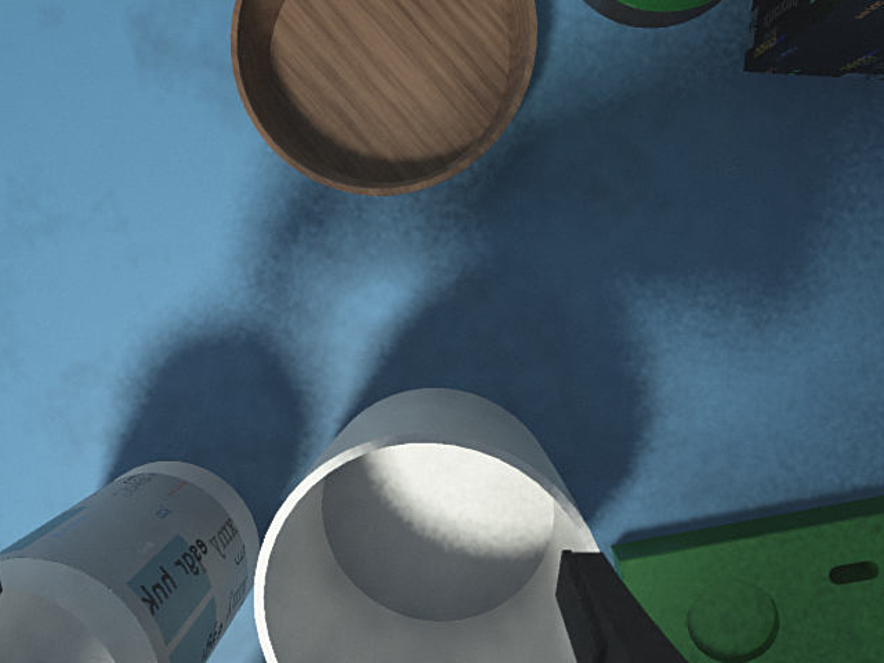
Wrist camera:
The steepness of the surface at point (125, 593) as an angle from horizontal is 90 degrees.
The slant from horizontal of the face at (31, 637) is 57 degrees.
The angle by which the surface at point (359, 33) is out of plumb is 90 degrees.
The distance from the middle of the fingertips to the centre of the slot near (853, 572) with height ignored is 15.7 cm.
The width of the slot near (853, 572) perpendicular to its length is 0.6 cm.
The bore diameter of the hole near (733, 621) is 2.7 cm.
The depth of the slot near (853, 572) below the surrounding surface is 0.9 cm.
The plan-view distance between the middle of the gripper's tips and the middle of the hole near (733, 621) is 13.0 cm.
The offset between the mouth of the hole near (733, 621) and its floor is 0.4 cm.
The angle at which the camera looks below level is 85 degrees.
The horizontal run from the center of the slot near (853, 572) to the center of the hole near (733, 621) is 3.8 cm.
